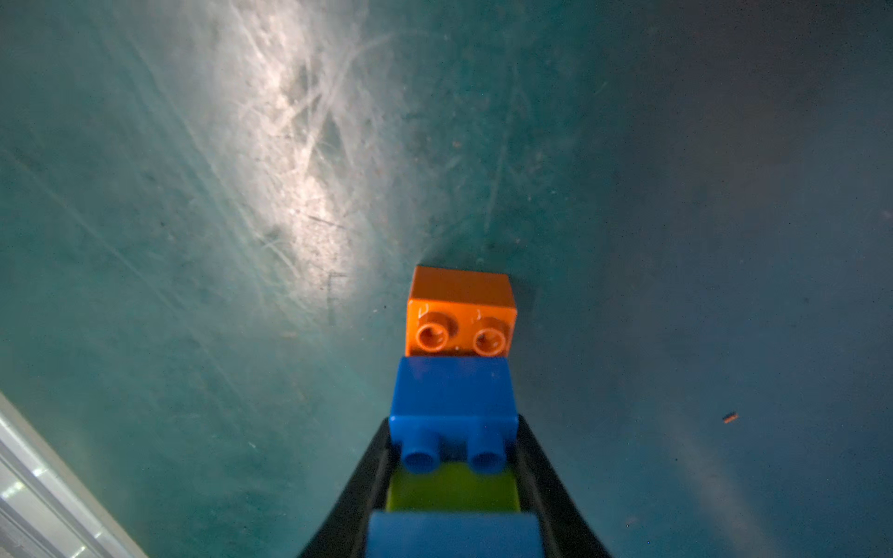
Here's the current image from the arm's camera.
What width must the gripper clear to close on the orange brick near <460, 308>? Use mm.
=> 31mm.
